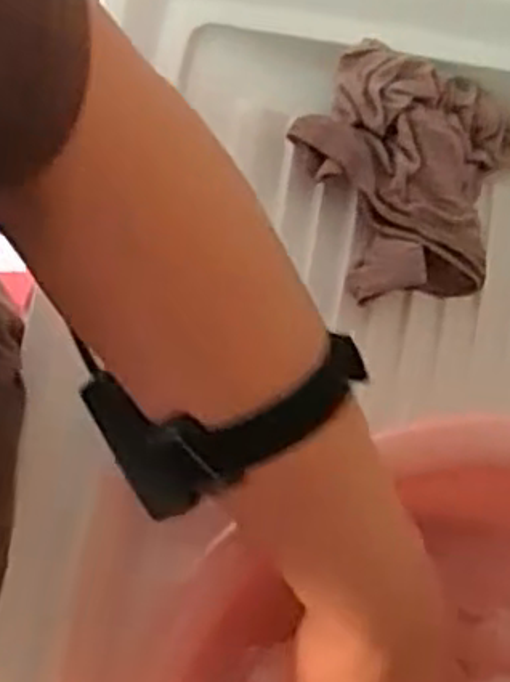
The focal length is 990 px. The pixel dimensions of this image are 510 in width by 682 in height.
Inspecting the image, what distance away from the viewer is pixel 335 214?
21.20 inches

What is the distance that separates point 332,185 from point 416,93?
67 millimetres

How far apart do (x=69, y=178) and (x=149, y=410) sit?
9.5 cm

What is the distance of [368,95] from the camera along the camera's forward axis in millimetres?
540

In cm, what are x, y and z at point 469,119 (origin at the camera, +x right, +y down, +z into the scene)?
(12.0, -12.5, 56.1)

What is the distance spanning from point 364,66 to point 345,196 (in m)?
0.073

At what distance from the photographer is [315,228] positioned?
542 mm

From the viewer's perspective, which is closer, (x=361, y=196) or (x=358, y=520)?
(x=358, y=520)

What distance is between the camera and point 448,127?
0.552 m

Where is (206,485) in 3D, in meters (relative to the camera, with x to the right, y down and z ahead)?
(-0.019, 0.056, 0.381)

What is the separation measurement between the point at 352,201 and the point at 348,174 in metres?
0.015

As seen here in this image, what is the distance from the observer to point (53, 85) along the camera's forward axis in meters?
0.296

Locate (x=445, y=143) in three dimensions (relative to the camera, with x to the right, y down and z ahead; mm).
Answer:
(105, -109, 549)

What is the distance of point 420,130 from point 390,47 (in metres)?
0.053

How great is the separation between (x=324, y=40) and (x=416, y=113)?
6.8 cm

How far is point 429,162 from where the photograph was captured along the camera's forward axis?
0.549 m

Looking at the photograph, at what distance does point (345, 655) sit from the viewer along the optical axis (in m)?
0.430

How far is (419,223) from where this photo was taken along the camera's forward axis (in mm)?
548

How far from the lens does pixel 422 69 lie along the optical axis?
53.8 centimetres
